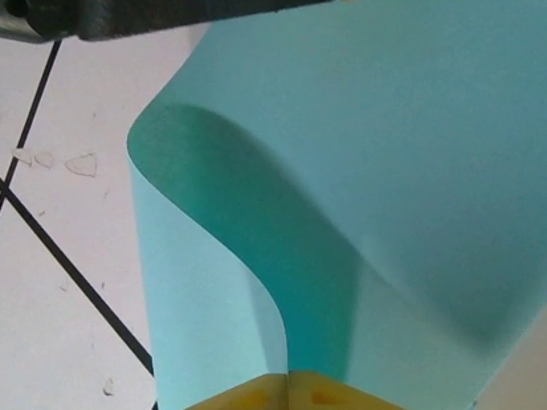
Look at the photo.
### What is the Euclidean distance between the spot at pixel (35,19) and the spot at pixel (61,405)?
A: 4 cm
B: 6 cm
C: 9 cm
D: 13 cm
D

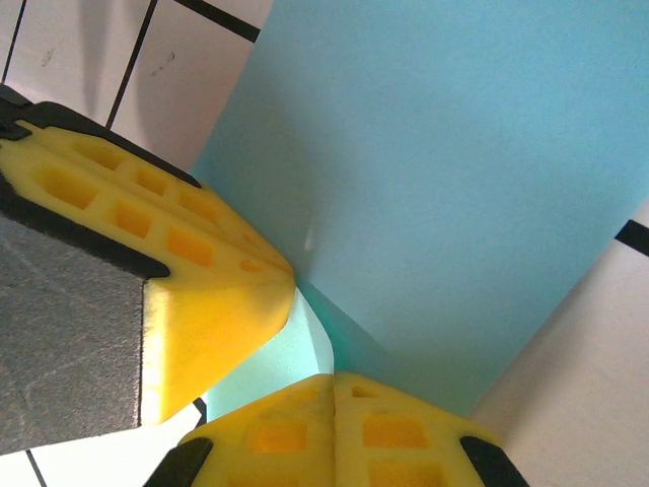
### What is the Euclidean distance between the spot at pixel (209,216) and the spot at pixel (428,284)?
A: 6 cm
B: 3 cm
A

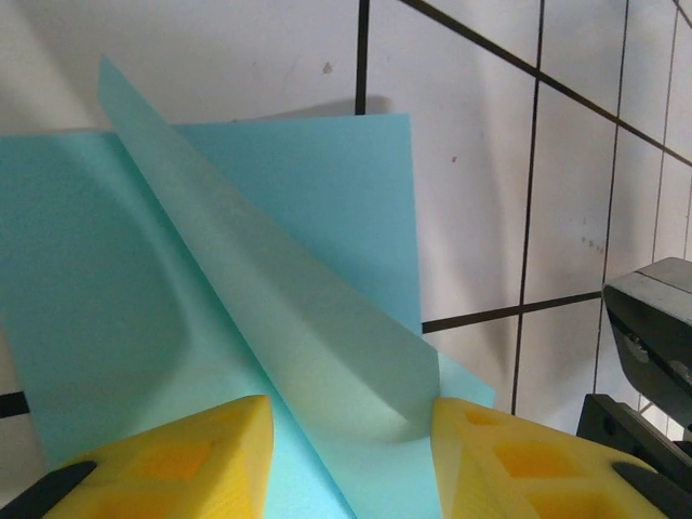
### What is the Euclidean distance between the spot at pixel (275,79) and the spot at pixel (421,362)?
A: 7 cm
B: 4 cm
A

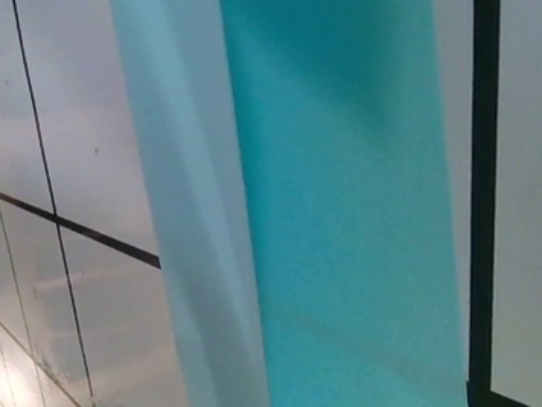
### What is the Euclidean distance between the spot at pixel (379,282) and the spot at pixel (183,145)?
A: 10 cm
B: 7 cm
B

